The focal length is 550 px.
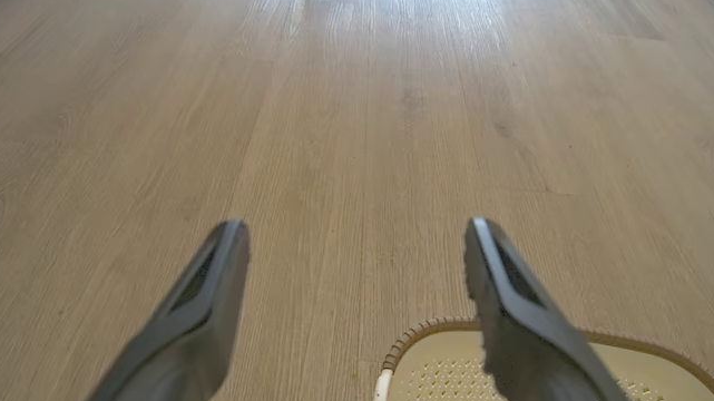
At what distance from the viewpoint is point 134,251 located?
2.280 ft

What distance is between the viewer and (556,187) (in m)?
0.841

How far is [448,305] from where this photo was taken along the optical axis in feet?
2.195

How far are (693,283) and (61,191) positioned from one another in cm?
86.8

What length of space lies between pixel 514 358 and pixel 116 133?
2.842 feet

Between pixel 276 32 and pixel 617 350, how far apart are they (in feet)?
2.891

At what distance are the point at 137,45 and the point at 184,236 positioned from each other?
19.69 inches

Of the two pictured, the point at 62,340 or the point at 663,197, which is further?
the point at 663,197

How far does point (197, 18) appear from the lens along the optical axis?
111.5 cm

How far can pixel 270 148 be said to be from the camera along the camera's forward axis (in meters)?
0.848

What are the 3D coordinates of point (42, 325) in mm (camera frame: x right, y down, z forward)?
(-348, 138, 616)

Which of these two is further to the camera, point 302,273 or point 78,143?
point 78,143

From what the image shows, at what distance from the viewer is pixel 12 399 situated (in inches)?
21.94

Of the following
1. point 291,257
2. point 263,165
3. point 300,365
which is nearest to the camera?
point 300,365

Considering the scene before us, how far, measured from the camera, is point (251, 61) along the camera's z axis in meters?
1.016

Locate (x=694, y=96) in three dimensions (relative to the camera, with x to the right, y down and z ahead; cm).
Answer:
(68.4, -21.1, 106.4)

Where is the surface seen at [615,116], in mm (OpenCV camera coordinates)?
(480, -157, 990)

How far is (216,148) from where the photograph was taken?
838 millimetres

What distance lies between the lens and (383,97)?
0.974 meters

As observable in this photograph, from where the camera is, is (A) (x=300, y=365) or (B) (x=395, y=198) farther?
(B) (x=395, y=198)

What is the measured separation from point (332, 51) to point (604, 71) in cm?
56.9

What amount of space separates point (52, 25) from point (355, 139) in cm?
66.6

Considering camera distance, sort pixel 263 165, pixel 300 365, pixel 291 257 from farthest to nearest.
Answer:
1. pixel 263 165
2. pixel 291 257
3. pixel 300 365
